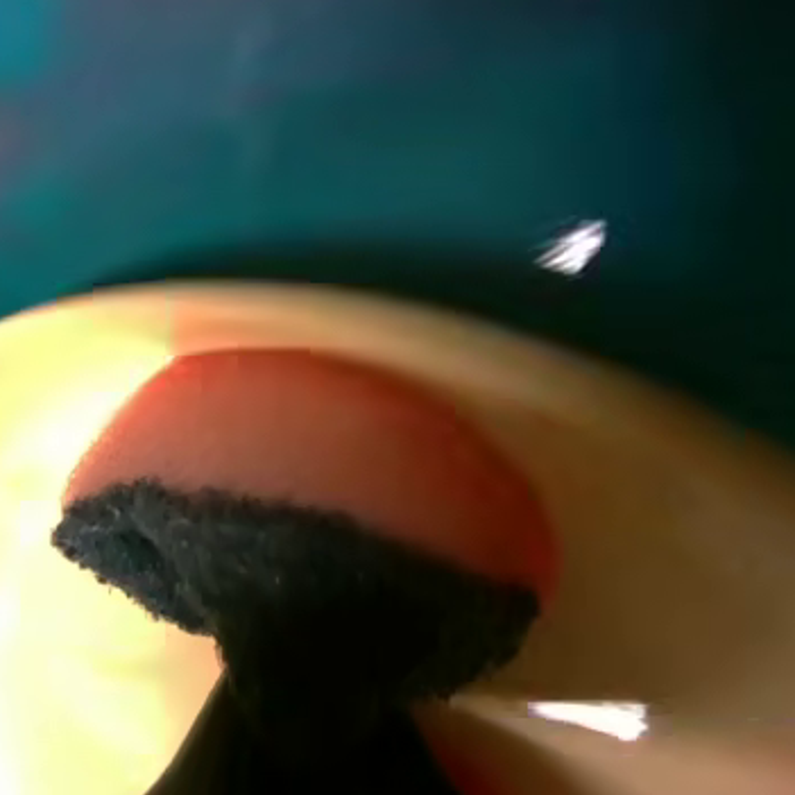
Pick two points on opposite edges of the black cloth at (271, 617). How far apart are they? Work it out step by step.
True size ≈ 4.4 cm
Endpoints: (56, 529), (454, 692)
Size in pixels = √((454 - 56)² + (692 - 529)²) = 430 px
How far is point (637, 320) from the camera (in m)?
0.076
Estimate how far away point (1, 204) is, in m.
0.105
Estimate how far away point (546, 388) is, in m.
0.077
